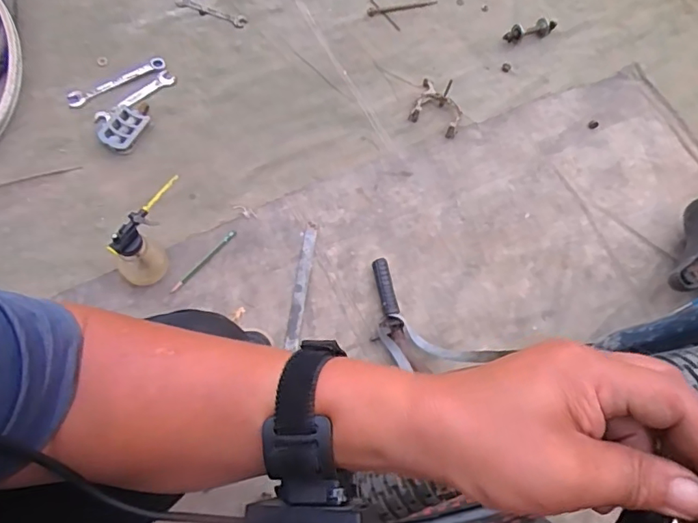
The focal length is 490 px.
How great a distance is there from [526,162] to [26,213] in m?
0.97

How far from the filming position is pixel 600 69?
1096 millimetres

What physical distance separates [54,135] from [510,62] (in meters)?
0.95

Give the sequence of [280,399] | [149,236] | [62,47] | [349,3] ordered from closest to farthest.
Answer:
1. [280,399]
2. [149,236]
3. [62,47]
4. [349,3]

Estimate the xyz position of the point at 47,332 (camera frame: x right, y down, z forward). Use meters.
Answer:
(-0.160, 0.037, 0.259)

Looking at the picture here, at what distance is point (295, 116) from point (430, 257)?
394mm

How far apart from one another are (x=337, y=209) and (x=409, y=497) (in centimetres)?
62.9

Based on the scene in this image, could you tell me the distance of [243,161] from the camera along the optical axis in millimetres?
961

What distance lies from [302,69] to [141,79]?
12.94 inches

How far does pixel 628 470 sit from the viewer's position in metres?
0.22

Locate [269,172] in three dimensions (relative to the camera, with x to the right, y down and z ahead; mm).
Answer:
(-157, -178, 968)

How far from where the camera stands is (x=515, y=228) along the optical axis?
98.2cm

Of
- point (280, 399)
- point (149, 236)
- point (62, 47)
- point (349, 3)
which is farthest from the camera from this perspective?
point (349, 3)

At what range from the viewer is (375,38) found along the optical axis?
1081 millimetres

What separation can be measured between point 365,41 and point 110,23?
1.786 feet

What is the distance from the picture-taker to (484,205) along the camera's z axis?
3.241 ft

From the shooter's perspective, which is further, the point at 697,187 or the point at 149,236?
the point at 697,187

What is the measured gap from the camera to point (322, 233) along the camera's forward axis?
93.1 centimetres

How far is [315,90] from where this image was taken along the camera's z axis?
100.6 cm

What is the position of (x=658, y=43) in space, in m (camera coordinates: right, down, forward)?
(0.704, -0.498, 1.122)

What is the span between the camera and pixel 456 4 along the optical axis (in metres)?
1.14

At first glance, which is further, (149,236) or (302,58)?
(302,58)

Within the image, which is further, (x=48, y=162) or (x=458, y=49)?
(x=458, y=49)
